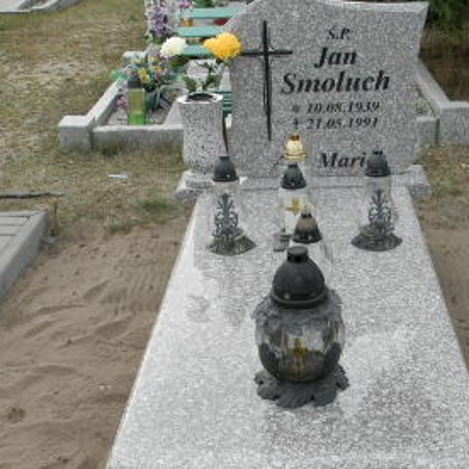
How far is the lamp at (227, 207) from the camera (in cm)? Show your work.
Edges: (220, 155), (244, 253)
Real size ≈ 30.5 cm
Size in pixels = √((244 - 220)² + (253 - 155)²) = 101 px
Focal length ≈ 780 px
Depth = focal length · real size / size in pixels = 780 · 30.5 / 101 = 235.5 cm
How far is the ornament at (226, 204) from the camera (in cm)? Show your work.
Edges: (220, 155), (244, 253)
Real size ≈ 30.5 cm
Size in pixels = √((244 - 220)² + (253 - 155)²) = 101 px
Depth = focal length · real size / size in pixels = 780 · 30.5 / 101 = 235.5 cm
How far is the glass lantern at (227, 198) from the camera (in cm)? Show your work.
Edges: (219, 156), (243, 253)
Real size ≈ 30.4 cm
Size in pixels = √((243 - 219)² + (253 - 156)²) = 100 px
Depth = focal length · real size / size in pixels = 780 · 30.4 / 100 = 237.1 cm
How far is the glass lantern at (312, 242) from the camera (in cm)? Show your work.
Edges: (301, 211), (327, 279)
Real size ≈ 19.7 cm
Size in pixels = √((327 - 301)² + (279 - 211)²) = 73 px
Depth = focal length · real size / size in pixels = 780 · 19.7 / 73 = 210.5 cm
